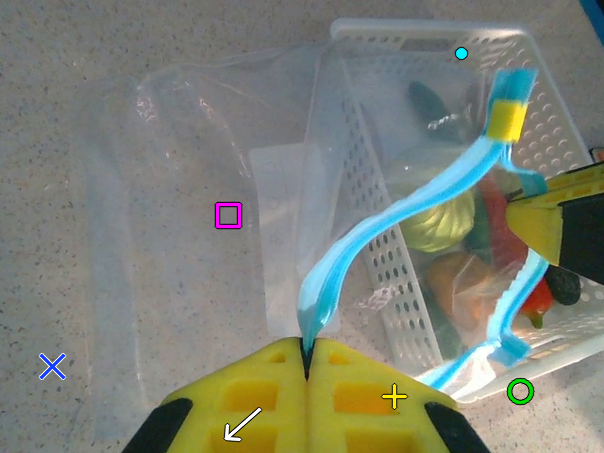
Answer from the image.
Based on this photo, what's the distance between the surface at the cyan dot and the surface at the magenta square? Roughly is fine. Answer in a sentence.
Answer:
A string stretched from the surface at the cyan dot to the surface at the magenta square would measure 33 cm.
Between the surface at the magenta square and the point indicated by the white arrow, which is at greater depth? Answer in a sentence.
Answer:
Of the surface at the magenta square and the point indicated by the white arrow, the one sitting further away is the surface at the magenta square.
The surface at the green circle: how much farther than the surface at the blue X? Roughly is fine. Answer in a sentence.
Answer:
Subtracting the depth of the surface at the blue X from that of the surface at the green circle gives 10 cm.
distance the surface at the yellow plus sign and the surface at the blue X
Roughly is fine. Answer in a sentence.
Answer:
Between the surface at the yellow plus sign and the surface at the blue X, the distance is 29 cm.
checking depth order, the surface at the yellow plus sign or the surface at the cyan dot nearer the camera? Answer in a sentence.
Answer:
Looking at the surface at the yellow plus sign and the surface at the cyan dot, the camera sits closer to the surface at the yellow plus sign.
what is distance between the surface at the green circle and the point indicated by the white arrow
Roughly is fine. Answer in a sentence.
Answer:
The distance of the surface at the green circle from the point indicated by the white arrow is about 41 cm.
